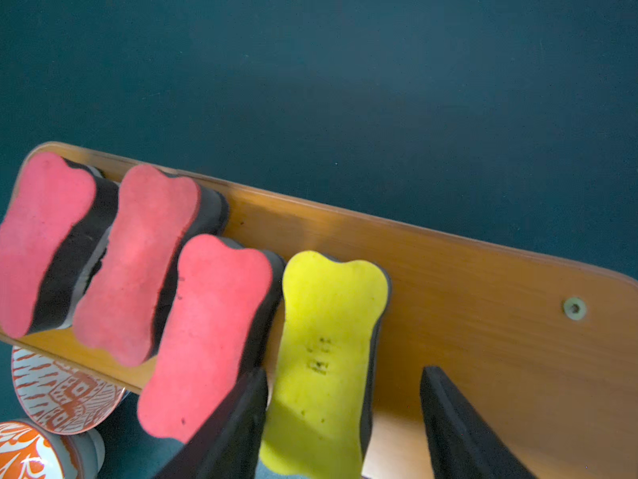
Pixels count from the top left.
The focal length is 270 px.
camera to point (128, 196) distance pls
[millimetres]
112mm.

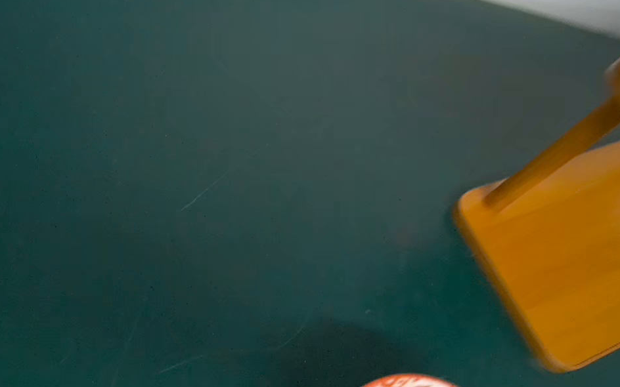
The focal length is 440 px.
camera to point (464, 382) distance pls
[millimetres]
309mm.

